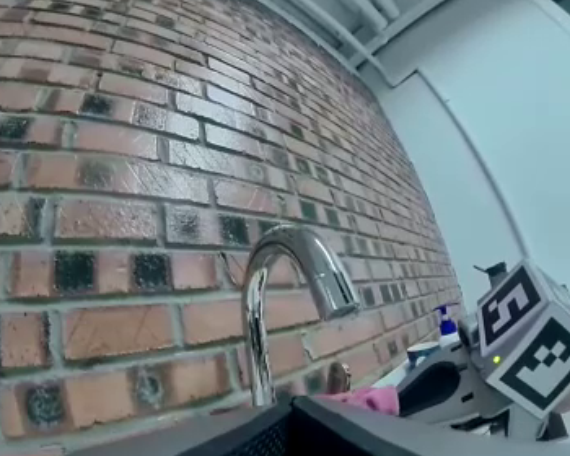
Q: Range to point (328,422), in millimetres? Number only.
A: 68
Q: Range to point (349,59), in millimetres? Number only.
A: 1790
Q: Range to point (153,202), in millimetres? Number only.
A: 291
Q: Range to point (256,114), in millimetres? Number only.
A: 530
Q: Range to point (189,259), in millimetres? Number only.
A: 288
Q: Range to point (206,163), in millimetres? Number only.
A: 375
